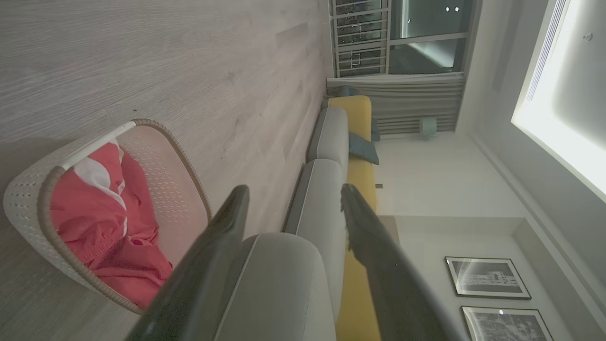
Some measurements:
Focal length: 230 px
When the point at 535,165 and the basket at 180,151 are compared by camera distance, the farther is the point at 535,165.
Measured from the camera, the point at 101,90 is 0.44 m away.
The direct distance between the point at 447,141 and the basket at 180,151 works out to 4.54 m.
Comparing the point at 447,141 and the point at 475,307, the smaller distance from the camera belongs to the point at 475,307.
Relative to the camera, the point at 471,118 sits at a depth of 4.04 m.
